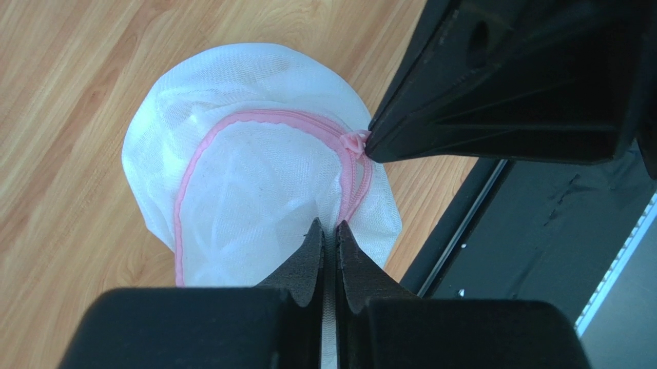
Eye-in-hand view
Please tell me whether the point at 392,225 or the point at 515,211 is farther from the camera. The point at 515,211.
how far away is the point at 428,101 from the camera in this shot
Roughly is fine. Approx. 9 centimetres.
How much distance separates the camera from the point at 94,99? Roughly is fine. Approx. 24 centimetres.
